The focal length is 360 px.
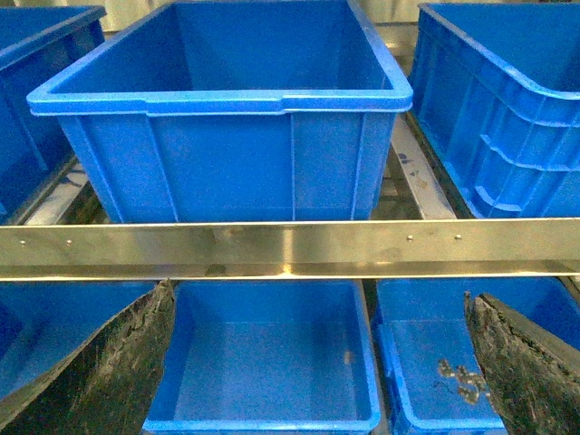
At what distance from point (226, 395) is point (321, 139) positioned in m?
0.66

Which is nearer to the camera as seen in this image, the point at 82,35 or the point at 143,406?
the point at 143,406

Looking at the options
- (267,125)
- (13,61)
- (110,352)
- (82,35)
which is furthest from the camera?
(82,35)

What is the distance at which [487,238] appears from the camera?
0.39 metres

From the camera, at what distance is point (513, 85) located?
1.229ft

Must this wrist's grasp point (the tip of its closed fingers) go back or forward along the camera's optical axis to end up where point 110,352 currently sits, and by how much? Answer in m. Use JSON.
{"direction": "back", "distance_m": 0.027}

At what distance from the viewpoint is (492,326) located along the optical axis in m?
0.09

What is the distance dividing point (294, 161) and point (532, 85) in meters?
0.24

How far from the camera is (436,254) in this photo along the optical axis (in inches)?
15.43

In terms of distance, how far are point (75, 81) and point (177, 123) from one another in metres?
0.13

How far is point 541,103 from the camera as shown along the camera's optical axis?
0.34 m

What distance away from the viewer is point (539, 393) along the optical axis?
7.5 centimetres

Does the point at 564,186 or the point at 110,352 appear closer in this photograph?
the point at 110,352

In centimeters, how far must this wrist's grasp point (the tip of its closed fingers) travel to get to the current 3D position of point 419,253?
31.4

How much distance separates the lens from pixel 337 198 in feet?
1.30

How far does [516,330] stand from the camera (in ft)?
0.27

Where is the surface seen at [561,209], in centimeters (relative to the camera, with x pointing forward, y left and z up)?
(40.9, -31.0, 1.4)

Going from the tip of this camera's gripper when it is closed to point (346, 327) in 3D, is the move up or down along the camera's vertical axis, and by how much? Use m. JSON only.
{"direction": "down", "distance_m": 0.236}

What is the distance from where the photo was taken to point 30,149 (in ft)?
1.72

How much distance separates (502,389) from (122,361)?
0.09m

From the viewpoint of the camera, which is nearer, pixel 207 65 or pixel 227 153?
pixel 227 153

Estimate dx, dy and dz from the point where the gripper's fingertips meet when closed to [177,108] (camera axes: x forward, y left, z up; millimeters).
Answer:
(223, 109, 125)

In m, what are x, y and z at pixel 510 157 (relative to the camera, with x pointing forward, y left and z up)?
(0.386, -0.237, 0.070)

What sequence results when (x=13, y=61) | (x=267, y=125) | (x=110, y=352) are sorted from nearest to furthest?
1. (x=110, y=352)
2. (x=267, y=125)
3. (x=13, y=61)

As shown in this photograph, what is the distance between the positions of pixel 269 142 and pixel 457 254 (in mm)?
237

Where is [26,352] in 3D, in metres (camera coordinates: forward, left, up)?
(0.766, 0.564, -0.281)

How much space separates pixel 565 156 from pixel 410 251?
0.19 meters
